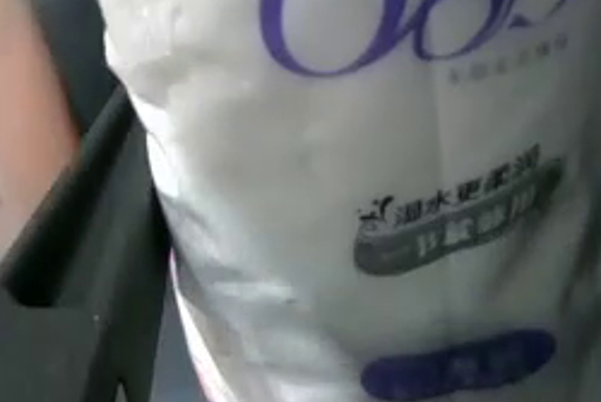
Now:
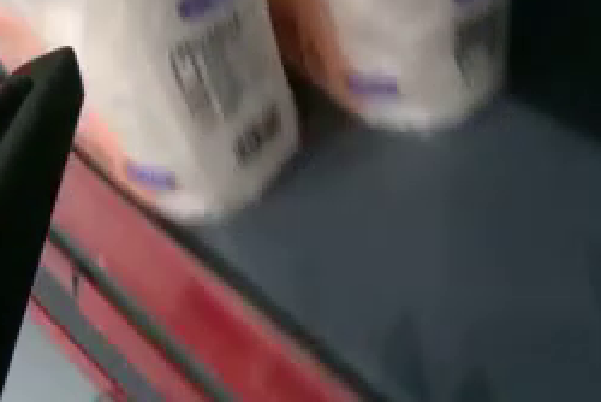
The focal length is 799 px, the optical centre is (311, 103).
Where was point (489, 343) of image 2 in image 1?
out of view
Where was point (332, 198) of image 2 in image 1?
out of view
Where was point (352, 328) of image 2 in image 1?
out of view
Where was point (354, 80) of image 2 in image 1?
hidden
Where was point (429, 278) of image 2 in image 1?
out of view
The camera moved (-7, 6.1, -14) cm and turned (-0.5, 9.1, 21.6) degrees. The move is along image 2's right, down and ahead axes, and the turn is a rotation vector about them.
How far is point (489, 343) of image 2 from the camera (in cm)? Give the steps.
In image 1: out of view, so can't triangulate
Estimated depth ≈ 26.1 cm
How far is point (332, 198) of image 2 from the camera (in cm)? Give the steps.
In image 1: out of view, so can't triangulate
Estimated depth ≈ 31.5 cm
